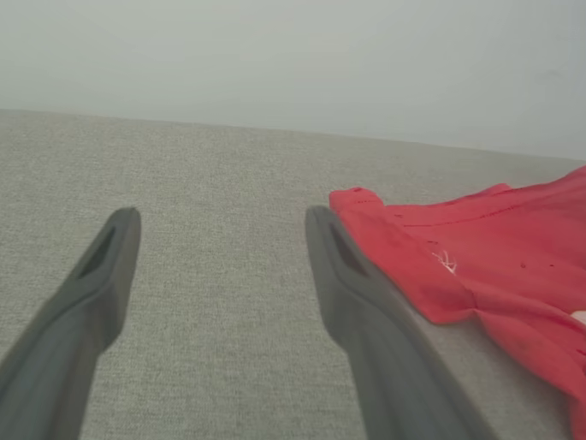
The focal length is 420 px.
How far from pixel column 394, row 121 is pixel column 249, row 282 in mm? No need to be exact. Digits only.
495

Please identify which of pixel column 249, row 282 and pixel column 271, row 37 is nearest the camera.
pixel column 249, row 282

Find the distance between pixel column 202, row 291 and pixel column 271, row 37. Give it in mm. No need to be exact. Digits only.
436

